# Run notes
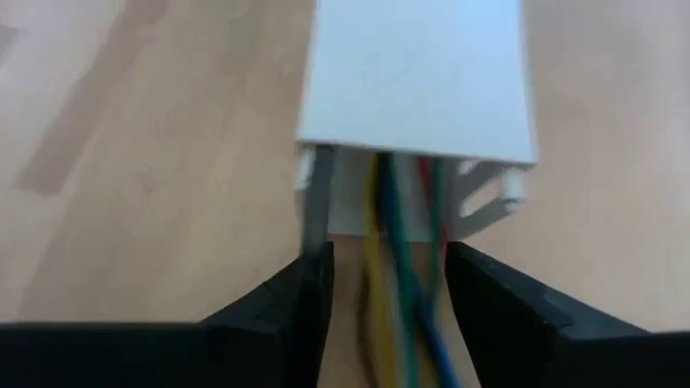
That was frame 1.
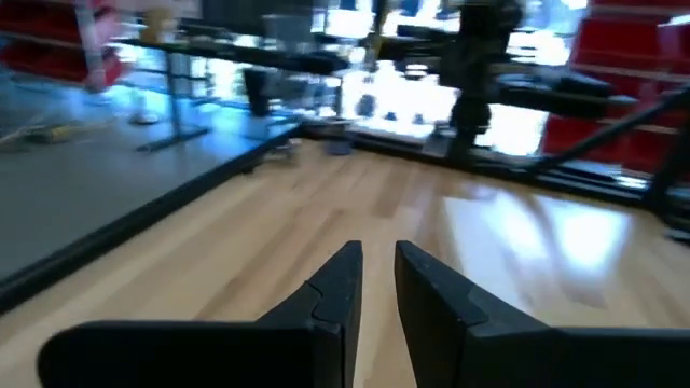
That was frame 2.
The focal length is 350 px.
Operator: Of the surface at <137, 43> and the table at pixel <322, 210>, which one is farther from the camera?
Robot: the surface at <137, 43>
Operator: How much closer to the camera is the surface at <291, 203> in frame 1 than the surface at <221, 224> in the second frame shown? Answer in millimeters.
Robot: 350 mm
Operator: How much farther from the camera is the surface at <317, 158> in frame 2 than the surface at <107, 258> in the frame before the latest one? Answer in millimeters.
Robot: 609 mm
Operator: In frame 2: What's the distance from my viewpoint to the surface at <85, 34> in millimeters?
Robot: about 2971 mm
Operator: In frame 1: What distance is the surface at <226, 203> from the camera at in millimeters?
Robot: about 137 mm
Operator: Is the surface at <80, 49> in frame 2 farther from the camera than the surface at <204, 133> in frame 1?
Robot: yes
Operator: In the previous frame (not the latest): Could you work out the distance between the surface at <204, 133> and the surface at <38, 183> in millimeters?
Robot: about 62 mm
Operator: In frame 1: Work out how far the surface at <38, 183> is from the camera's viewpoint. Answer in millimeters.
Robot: about 129 mm
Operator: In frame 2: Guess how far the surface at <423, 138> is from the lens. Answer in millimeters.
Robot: about 810 mm
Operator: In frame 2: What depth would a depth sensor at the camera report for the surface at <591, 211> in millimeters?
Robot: about 653 mm
